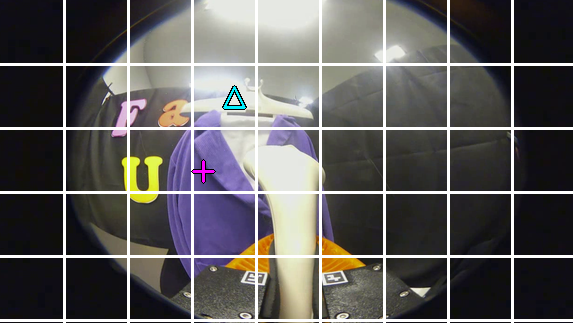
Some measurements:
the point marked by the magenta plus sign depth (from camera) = 27.4 cm.
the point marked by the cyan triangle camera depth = 37.4 cm.
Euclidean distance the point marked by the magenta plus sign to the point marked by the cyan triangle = 24.7 cm.
